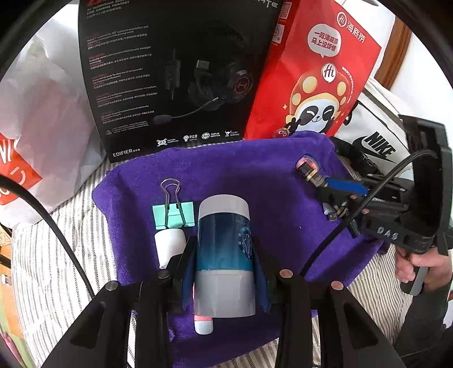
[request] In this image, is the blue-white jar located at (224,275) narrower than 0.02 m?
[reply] no
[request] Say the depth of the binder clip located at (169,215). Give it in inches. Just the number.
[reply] 6
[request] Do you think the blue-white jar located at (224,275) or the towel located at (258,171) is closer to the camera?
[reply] blue-white jar
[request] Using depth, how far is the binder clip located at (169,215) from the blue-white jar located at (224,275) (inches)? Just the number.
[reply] 4
